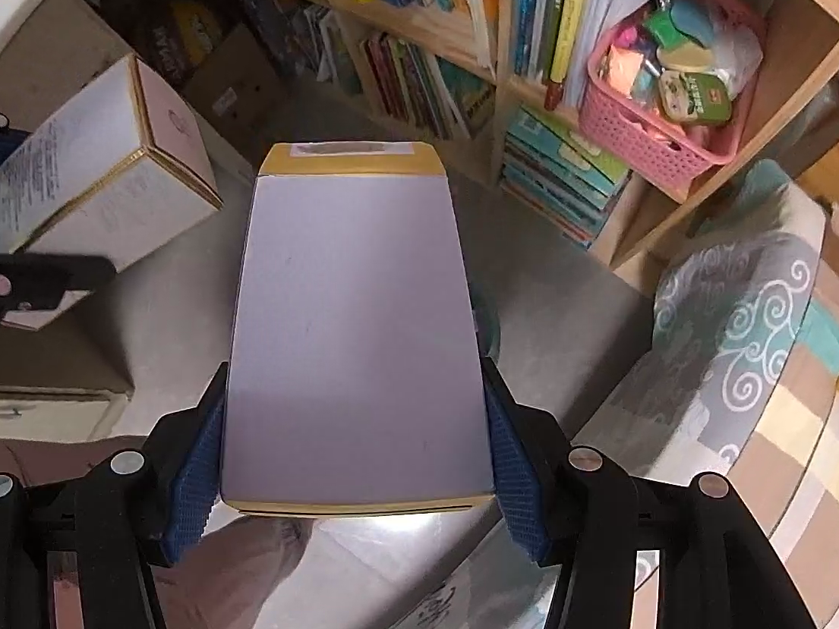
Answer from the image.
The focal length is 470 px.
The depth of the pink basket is 399 millimeters.
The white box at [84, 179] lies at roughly 122 millimeters from the camera.
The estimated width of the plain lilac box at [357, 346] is 58 millimeters.
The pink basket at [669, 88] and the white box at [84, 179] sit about 529 millimeters from each other.
